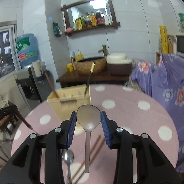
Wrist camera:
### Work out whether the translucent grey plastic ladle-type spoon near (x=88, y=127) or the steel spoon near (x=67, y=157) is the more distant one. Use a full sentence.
Of the translucent grey plastic ladle-type spoon near (x=88, y=127) and the steel spoon near (x=67, y=157), the one sitting further away is the steel spoon.

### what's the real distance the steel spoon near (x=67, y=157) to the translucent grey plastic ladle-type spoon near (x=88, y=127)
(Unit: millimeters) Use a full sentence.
distance from the steel spoon near (x=67, y=157) to the translucent grey plastic ladle-type spoon near (x=88, y=127) is roughly 193 millimeters

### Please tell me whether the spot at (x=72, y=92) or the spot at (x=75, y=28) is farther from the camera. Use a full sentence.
Of the spot at (x=72, y=92) and the spot at (x=75, y=28), the one farther from the camera is the spot at (x=75, y=28).

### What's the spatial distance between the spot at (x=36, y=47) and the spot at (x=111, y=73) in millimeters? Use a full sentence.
The distance from the spot at (x=36, y=47) to the spot at (x=111, y=73) is 983 millimeters.

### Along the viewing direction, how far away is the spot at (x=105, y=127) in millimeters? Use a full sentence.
The range from the camera to the spot at (x=105, y=127) is 95 millimeters.

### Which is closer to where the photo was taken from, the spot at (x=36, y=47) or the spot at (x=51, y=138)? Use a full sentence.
In the depth comparison of the spot at (x=36, y=47) and the spot at (x=51, y=138), the closer one is the spot at (x=51, y=138).

